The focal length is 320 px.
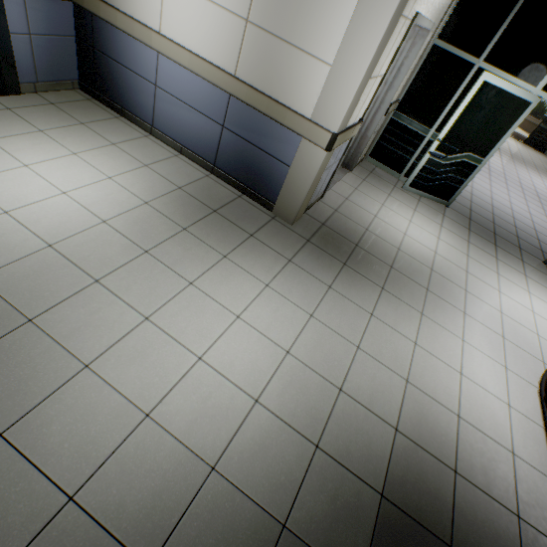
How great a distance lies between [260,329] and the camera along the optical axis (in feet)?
8.64

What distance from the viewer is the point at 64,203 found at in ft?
9.38

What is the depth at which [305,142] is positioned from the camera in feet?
10.7

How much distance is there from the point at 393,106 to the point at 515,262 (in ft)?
10.8

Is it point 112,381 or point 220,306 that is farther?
point 220,306

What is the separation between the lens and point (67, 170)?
10.4 feet

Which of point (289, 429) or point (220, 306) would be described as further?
point (220, 306)

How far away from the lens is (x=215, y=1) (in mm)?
3021

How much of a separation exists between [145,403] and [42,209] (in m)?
1.96

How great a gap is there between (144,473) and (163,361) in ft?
2.20

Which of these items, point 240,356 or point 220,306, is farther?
point 220,306

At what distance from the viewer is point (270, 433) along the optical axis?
2087mm

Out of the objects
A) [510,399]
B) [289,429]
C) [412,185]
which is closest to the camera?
[289,429]

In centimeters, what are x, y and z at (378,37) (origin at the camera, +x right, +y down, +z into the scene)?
(84, -188, 256)

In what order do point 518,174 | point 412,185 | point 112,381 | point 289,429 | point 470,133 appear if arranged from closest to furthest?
point 112,381 → point 289,429 → point 470,133 → point 412,185 → point 518,174

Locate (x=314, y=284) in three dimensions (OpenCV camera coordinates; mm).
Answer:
(420, 120, 3246)

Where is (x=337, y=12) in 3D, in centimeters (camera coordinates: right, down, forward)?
(52, -213, 262)

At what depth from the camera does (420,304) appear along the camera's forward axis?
3.62m

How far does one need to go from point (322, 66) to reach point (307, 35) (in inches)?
10.8

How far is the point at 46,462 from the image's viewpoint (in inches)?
63.4

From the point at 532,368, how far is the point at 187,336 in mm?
3734

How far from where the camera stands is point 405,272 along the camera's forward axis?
399 centimetres

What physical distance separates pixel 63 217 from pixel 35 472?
1.99 meters
